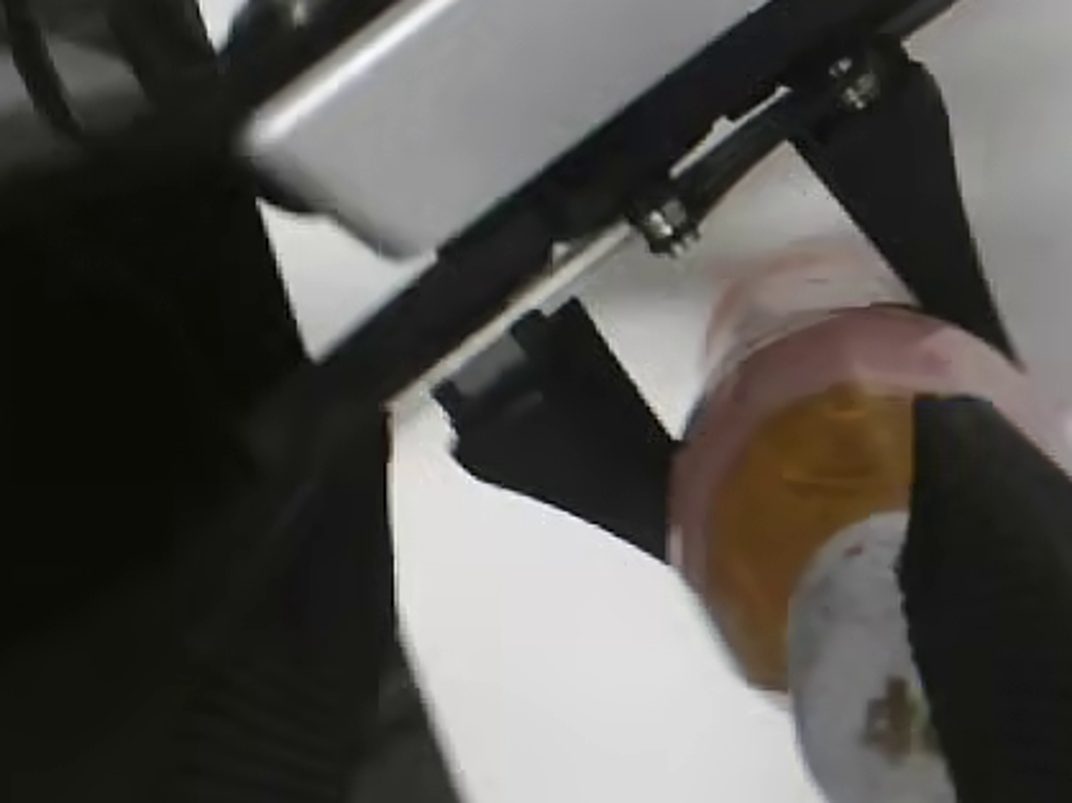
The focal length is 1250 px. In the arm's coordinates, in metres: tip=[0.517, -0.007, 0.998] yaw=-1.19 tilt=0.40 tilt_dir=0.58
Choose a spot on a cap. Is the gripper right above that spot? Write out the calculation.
Cap: at (883, 719)
Spot straight below the gripper: (686, 393)
Gap right in the image ≈ 0.022 m
Gap up in the image ≈ -0.022 m
Image right, in the arm's axes = (cos(yaw), sin(yaw)) = (cos(-1.19), sin(-1.19)) = (0.372, -0.928)
Image up, in the arm's axes = (-sin(yaw), cos(yaw)) = (0.928, 0.372)
Move = gap right * image right + gap up * image up = 0.022 * (0.372, -0.928) + (-0.022) * (0.928, 0.372) = (-0.012, -0.029) m
Target = tip + move = (0.517, -0.007) + (-0.012, -0.029) = (0.505, -0.036) m
Distance to move = sqrt((-0.012)^2 + (-0.029)^2) = 0.031 m
Lined up (within 0.02 m)? 0.031 >= 0.02, so no
